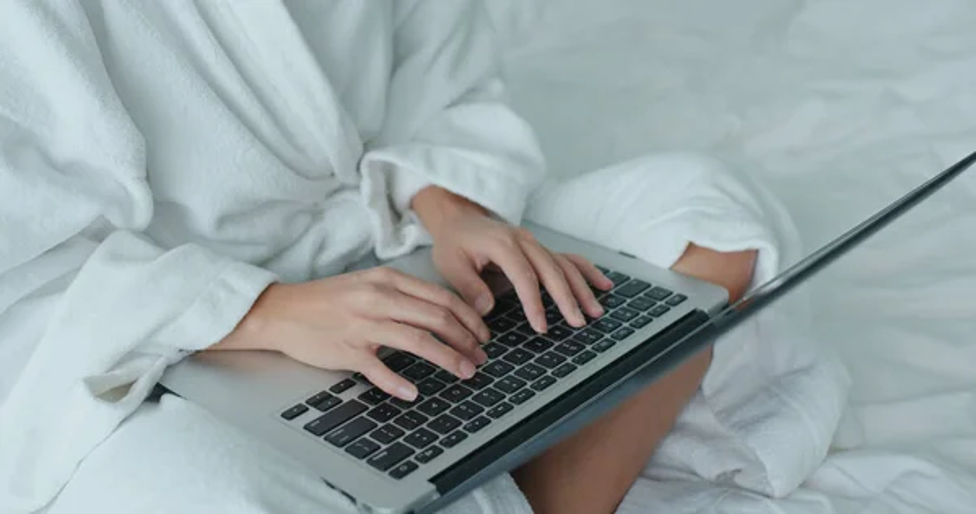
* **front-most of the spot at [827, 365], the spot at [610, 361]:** The spot at [610, 361]
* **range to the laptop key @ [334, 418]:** 114.6 cm
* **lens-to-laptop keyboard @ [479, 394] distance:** 116.4 cm
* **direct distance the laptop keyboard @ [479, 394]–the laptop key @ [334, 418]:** 9.6 cm
